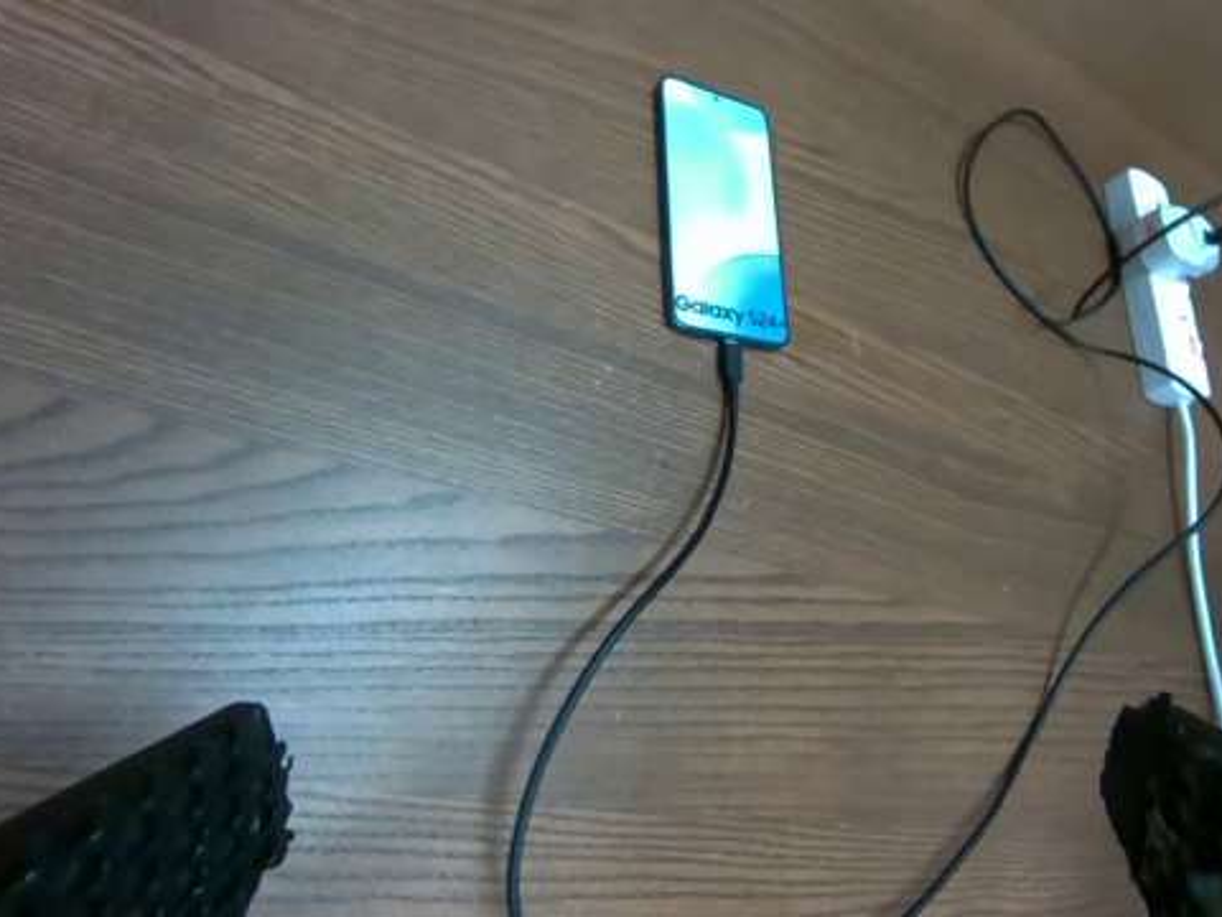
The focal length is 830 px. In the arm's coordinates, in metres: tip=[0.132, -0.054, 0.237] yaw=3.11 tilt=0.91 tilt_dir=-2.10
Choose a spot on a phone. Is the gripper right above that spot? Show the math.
Phone: pixel (724, 266)
Spot straight below the gripper: (307, 730)
Offset right in the image ≈ 0.177 m
Offset up in the image ≈ 0.243 m
Image right, in the arm's axes = (cos(yaw), sin(yaw)) = (cos(3.11), sin(3.11)) = (-1.000, 0.032)
Image up, in the arm's axes = (-sin(yaw), cos(yaw)) = (-0.032, -1.000)
Move = offset right × image right + offset up × image up = 0.177 × (-1.000, 0.032) + 0.243 × (-0.032, -1.000) = (-0.185, -0.237) m
Target = tip + move = (0.132, -0.054) + (-0.185, -0.237) = (-0.053, -0.291) m
Distance to move = √((-0.185)² + (-0.237)²) = 0.301 m
Lined up (within 0.02 m)? 0.301 ≥ 0.02, so no
